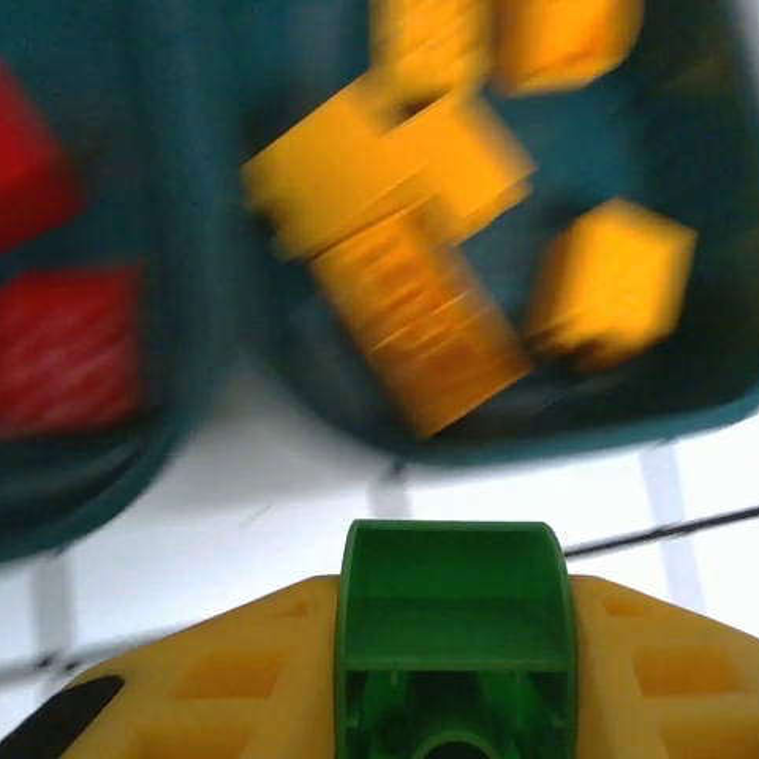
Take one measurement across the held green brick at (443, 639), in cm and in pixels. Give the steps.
Real span ≈ 3.0 cm
Opposite edges: (336, 639), (576, 639)
Apparent span = 576 - 336 = 240 px
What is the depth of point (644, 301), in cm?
19.8
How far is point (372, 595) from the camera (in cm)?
9.2
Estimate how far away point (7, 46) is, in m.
0.197
